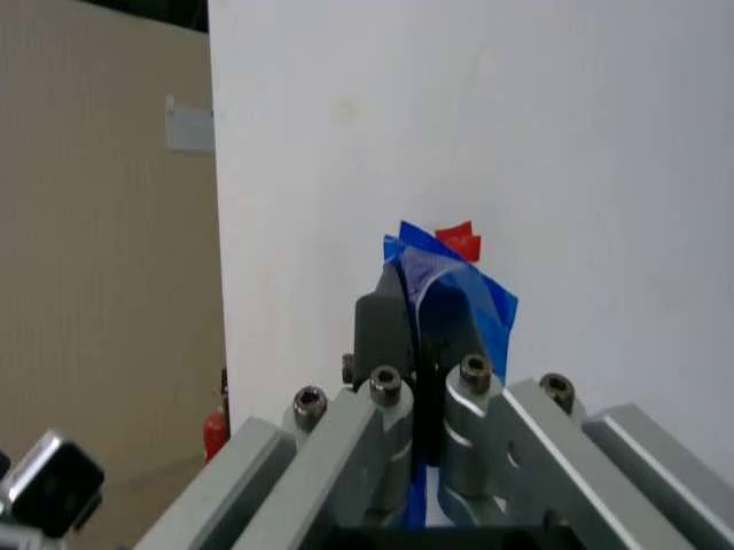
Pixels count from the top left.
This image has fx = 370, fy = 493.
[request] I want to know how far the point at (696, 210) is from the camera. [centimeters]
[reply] 25.0 centimeters
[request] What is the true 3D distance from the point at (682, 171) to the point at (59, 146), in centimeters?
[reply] 241.4 centimeters
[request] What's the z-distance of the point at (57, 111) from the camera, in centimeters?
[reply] 185.2 centimeters
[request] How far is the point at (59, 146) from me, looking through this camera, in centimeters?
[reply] 185.5 centimeters
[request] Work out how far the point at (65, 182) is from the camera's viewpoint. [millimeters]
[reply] 1869 millimeters
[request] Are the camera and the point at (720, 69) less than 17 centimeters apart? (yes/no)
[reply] No
